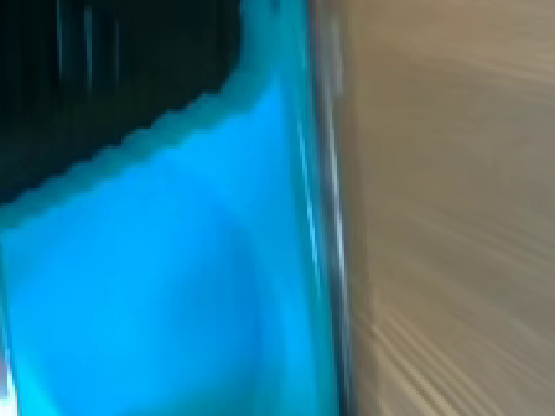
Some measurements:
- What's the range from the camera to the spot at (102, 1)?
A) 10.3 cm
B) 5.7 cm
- A
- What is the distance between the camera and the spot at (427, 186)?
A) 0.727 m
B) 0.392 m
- B
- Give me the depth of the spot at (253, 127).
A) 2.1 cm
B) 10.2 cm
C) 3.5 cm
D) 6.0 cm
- B
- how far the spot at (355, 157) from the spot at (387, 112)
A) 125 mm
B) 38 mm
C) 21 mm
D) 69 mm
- B
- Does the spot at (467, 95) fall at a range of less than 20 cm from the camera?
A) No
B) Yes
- A
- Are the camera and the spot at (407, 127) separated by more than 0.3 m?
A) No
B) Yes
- B
